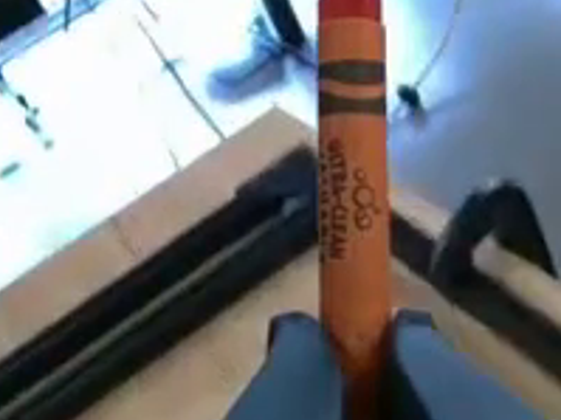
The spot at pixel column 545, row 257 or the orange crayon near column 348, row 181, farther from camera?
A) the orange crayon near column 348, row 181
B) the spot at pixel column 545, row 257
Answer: B
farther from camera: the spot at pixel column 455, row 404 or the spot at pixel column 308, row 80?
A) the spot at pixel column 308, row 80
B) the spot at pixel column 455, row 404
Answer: A
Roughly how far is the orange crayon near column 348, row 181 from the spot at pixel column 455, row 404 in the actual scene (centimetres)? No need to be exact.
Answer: 3 cm.
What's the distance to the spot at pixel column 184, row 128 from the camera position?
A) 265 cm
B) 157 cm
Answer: A
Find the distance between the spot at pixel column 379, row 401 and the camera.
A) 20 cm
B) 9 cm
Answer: B
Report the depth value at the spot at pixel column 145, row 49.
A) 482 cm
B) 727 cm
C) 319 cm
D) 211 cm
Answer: C
